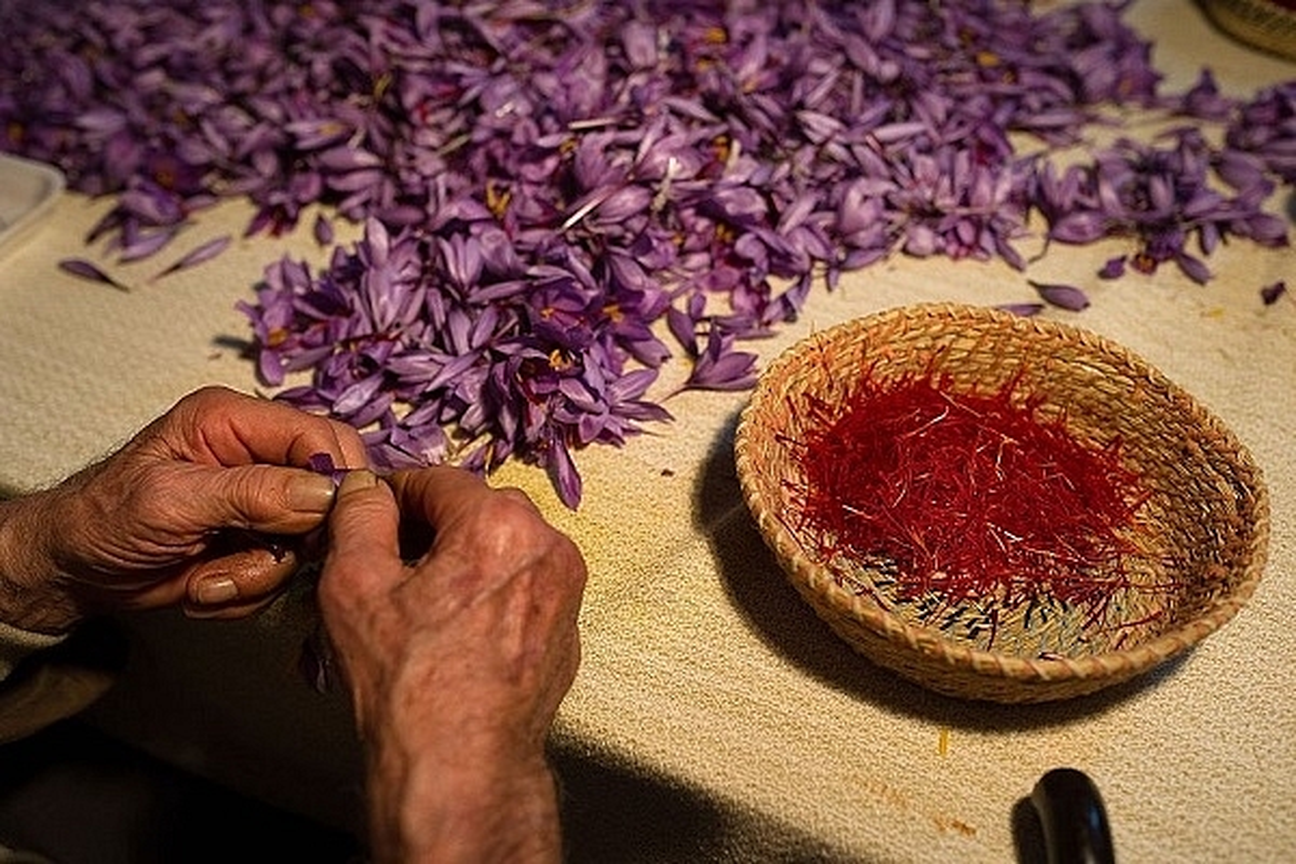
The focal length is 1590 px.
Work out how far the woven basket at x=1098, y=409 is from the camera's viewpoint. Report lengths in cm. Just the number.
59.8
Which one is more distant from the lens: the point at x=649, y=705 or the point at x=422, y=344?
point at x=422, y=344
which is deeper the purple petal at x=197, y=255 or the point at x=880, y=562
purple petal at x=197, y=255
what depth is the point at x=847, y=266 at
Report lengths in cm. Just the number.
70.1
